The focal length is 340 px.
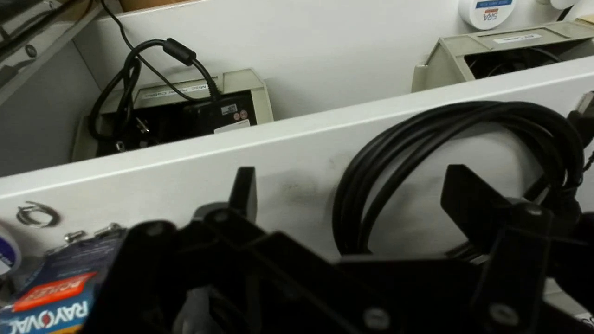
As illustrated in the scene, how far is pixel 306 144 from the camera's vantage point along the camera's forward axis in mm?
180

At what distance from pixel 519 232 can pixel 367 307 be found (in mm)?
57

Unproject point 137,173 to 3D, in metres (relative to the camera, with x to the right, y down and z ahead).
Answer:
(-0.084, 0.003, 0.177)

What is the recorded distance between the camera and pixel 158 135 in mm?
394

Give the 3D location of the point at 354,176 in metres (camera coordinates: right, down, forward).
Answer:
(0.031, 0.005, 0.189)

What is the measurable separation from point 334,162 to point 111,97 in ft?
1.136

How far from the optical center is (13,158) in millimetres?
279

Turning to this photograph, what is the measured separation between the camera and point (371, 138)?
7.22 inches

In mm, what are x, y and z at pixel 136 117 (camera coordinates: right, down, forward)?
(-190, -60, 401)

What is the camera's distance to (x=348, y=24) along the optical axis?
0.459 m

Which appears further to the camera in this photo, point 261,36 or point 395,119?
point 261,36

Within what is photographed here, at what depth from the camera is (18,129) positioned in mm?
292

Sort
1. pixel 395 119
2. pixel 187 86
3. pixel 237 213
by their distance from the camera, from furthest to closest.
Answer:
1. pixel 187 86
2. pixel 395 119
3. pixel 237 213

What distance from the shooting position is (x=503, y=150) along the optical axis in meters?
0.207

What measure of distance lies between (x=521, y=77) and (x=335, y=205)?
0.402 feet

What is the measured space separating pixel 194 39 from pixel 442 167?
0.362 metres

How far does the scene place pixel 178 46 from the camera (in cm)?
38.4

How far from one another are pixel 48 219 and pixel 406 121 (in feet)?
0.657

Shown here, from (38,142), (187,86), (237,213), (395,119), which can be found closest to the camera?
(237,213)

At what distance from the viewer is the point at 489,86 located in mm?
183

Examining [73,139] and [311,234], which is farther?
[73,139]

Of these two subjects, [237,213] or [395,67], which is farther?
[395,67]

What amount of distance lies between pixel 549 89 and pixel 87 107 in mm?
460
